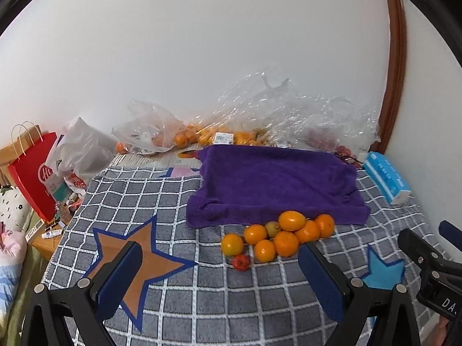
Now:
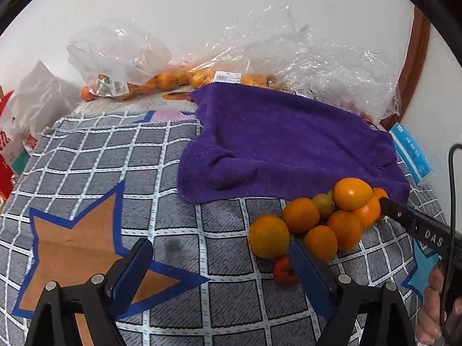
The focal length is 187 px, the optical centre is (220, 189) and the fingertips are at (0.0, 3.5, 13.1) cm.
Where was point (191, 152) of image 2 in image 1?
[192, 200]
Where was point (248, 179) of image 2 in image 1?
[224, 215]
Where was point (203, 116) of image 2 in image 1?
[203, 174]
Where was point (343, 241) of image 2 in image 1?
[281, 250]
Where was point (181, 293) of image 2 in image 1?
[184, 269]
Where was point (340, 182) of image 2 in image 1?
[283, 214]
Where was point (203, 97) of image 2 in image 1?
[205, 157]
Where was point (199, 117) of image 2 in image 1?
[201, 174]
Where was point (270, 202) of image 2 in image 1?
[239, 227]
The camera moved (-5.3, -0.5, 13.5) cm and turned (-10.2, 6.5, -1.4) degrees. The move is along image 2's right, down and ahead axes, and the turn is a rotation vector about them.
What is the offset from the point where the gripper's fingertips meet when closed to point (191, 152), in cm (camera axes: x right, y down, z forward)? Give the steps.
Same point in image 1: (192, 200)
Lens distortion: small
Corrected for the turn = (192, 200) rotated by (10.2, -6.5, 1.4) degrees = (170, 165)
Shift in x = 170 - 191 = -21 px
Pixels from centre = 170 - 220 = -50 px
Depth = (focal length * move right - pixels from centre * move ahead) / shift = (187 * (-5.3) - (-50) * 13.5) / (-21) = (-991.1 - (-675)) / (-21) = -316.1 / (-21) = 15.1 cm
Right of the camera: about -2.4 cm
Down from the camera: about -3.1 cm
From the fingertips = (right, down, depth) - fingertips = (-2.4, -3.1, 15.1) - (0.0, 3.5, 13.1) = (-2.4, -6.6, 2.0) cm
Between the fingers? no
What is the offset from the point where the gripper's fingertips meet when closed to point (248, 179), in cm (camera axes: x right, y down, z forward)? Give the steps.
Same point in image 1: (224, 215)
Lens distortion: small
Corrected for the turn = (224, 215) rotated by (10.2, -6.5, 1.4) degrees = (203, 181)
Shift in x = 203 - 248 = -45 px
Pixels from centre = 203 - 220 = -17 px
Depth = (focal length * move right - pixels from centre * move ahead) / shift = (187 * (-5.3) - (-17) * 13.5) / (-45) = (-991.1 - (-229.5)) / (-45) = -761.6 / (-45) = 16.9 cm
Right of the camera = (x - centre x) * depth / focal length = (248 - 220) * 16.9 / 187 = 2.5 cm
Down from the camera = (y - centre y) * depth / focal length = (179 - 189) * 16.9 / 187 = -0.9 cm
From the fingertips = (right, down, depth) - fingertips = (2.5, -0.9, 16.9) - (0.0, 3.5, 13.1) = (2.5, -4.4, 3.8) cm
Between the fingers? no
